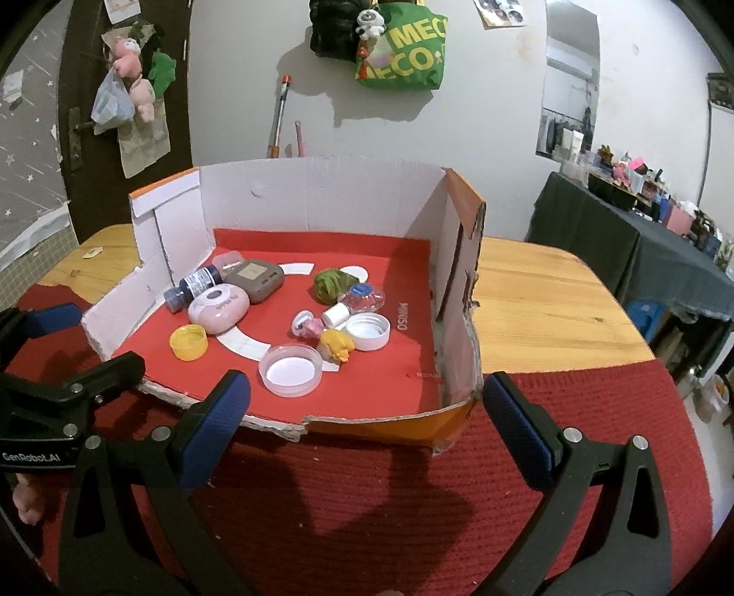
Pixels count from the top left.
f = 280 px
is the spot at pixel (161, 479) nearer to camera compared to the spot at pixel (259, 452)
Answer: yes
What's the distance to the spot at pixel (148, 150) from the camera position in m? Digits only.
Answer: 0.914
Which is at less depth: the spot at pixel (292, 299) or the spot at pixel (566, 416)?
Answer: spot at pixel (566, 416)
In terms of depth, which comes first from the camera: the spot at pixel (432, 83) or the spot at pixel (469, 409)?
Answer: spot at pixel (469, 409)
